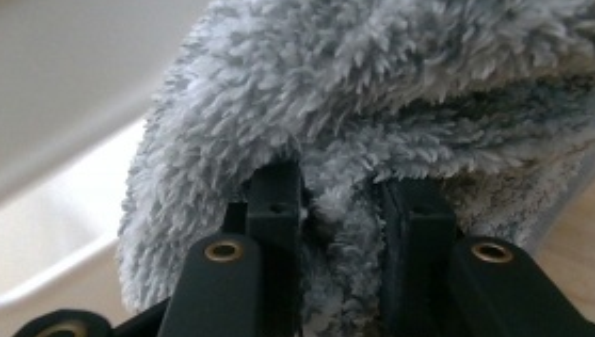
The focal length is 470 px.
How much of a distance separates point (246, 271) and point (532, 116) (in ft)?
0.202

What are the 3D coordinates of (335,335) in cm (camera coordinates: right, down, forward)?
(0.8, 3.3, 9.3)

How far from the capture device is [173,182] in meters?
0.092

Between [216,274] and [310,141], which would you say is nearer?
[216,274]

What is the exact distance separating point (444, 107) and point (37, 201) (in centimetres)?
24.0

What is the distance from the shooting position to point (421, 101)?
0.090 meters

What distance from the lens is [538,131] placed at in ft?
0.292

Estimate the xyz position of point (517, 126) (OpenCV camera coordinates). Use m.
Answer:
(0.042, -0.008, 0.089)

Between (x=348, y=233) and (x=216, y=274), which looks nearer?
(x=216, y=274)

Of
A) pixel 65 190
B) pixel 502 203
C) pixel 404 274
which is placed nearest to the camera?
pixel 404 274

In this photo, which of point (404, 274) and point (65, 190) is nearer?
point (404, 274)

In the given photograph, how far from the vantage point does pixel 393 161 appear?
9.0cm

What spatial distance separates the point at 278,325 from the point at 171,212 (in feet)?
0.104

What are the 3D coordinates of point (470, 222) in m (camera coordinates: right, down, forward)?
(0.038, 0.012, 0.105)

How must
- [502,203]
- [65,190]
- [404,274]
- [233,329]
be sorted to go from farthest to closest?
1. [65,190]
2. [502,203]
3. [404,274]
4. [233,329]

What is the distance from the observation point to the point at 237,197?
0.094 metres

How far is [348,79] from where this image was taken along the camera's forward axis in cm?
8.3

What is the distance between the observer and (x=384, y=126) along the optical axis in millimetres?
90

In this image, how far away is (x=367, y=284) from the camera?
9.0 cm

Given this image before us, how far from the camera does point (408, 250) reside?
79 mm
